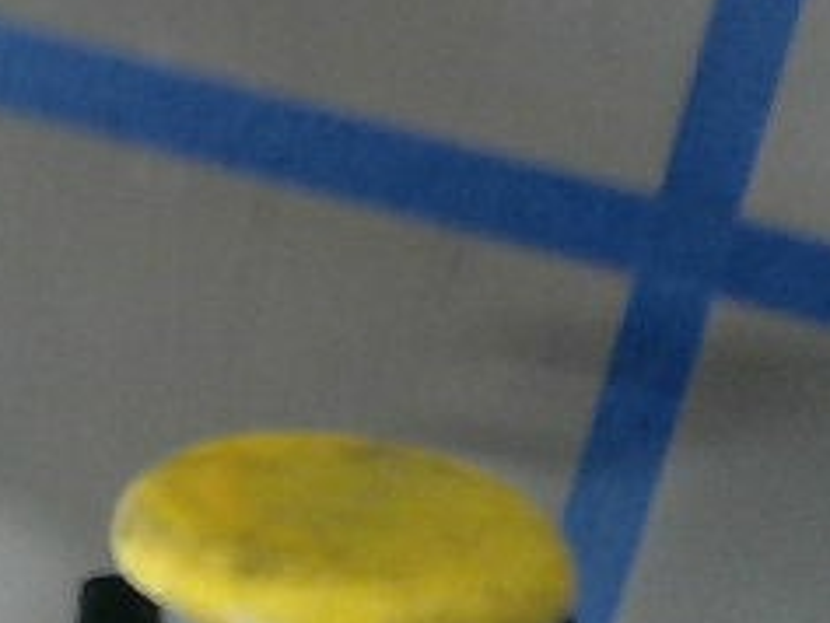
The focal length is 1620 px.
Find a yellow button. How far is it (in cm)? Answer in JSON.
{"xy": [334, 558], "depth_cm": 13.8}
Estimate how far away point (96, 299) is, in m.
0.19
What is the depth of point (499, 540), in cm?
14.3
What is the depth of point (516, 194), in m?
0.19
